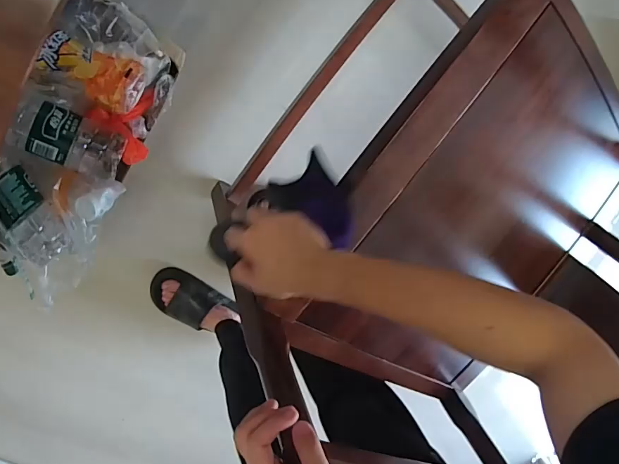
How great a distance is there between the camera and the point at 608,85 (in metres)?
0.540

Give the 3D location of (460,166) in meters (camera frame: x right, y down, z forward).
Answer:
(0.199, -0.088, 0.546)

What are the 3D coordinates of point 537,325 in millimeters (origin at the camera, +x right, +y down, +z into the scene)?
(187, 75, 313)

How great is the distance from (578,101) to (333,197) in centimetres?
42.3

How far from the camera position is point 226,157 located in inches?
34.88

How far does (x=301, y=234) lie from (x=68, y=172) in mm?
288

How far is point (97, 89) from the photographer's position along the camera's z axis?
42.1 cm

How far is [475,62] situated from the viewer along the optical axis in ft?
1.528

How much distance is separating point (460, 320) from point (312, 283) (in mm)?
158

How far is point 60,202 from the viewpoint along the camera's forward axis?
0.457 metres

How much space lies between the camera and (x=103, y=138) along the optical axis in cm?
45.8

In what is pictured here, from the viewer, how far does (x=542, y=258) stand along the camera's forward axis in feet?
2.273

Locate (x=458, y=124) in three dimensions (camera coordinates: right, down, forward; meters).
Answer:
(0.185, -0.135, 0.507)

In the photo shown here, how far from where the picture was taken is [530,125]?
0.547 meters

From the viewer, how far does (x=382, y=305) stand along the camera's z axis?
381mm
